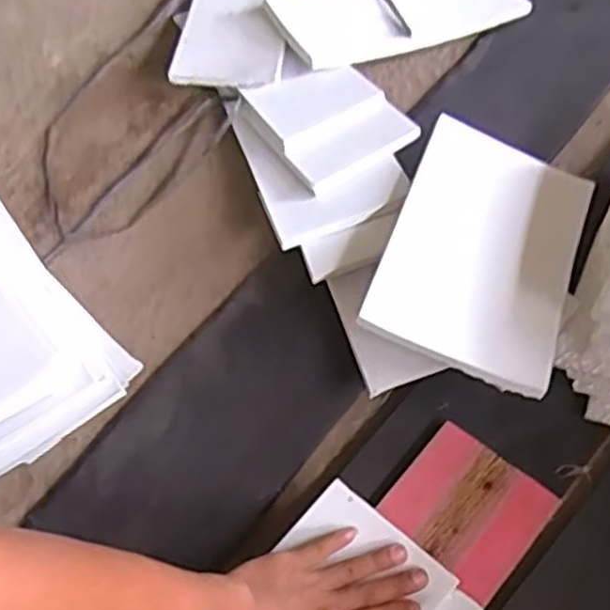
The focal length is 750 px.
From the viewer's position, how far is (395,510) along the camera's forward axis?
0.646m

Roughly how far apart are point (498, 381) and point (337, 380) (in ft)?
0.528

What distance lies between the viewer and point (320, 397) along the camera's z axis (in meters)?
0.709

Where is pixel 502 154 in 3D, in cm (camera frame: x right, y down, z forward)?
(20.3, -15.3, 77.0)

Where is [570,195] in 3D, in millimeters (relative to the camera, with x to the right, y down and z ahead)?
(264, -109, 739)

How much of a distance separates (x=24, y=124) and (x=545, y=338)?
2.044 ft

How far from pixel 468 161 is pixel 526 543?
1.233 ft

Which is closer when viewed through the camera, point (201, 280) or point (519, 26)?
point (201, 280)

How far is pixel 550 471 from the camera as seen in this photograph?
65.3 centimetres

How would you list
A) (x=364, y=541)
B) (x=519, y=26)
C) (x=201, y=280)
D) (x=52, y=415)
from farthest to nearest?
(x=519, y=26)
(x=201, y=280)
(x=52, y=415)
(x=364, y=541)

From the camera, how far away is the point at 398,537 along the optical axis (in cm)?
61.1

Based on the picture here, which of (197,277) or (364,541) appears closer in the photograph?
(364,541)

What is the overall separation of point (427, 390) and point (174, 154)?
383mm

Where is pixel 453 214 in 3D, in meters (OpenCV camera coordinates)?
(0.142, -0.085, 0.713)

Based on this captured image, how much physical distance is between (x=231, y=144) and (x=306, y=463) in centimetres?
34.9

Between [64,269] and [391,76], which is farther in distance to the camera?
[391,76]

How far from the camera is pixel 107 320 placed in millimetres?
773

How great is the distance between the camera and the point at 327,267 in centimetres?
71.1

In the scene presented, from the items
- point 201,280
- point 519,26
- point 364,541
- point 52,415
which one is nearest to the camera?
point 364,541

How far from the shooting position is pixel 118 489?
0.686 meters

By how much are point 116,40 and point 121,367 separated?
42.6 cm

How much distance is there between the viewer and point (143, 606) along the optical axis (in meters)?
0.401

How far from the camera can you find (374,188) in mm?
737
